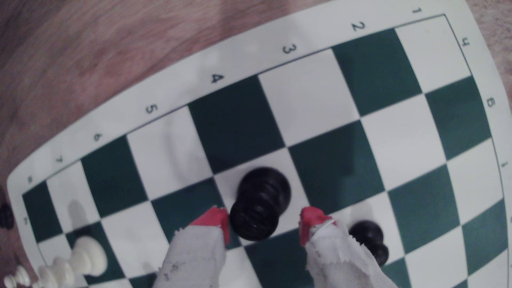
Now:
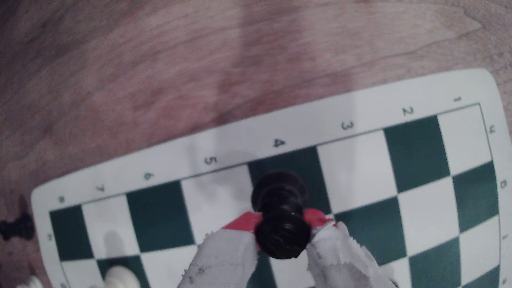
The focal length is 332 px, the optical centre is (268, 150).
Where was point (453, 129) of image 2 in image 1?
[417, 42]
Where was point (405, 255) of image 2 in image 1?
[382, 190]
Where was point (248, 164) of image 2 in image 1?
[188, 105]
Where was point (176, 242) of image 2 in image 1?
[131, 201]
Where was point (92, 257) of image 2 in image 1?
[61, 232]
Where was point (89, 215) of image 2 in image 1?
[53, 190]
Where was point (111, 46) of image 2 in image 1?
[59, 24]
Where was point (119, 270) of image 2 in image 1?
[84, 240]
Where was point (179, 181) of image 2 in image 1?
[125, 135]
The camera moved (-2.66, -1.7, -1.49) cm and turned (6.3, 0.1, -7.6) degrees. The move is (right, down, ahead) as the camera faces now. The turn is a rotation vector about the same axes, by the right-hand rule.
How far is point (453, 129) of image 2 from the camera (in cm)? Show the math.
Match in image 1: (417, 42)
Lens distortion: too large to triangulate
Estimated depth: about 16.7 cm
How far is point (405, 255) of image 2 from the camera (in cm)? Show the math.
Match in image 1: (382, 190)
Lens distortion: too large to triangulate
Estimated depth: about 16.3 cm
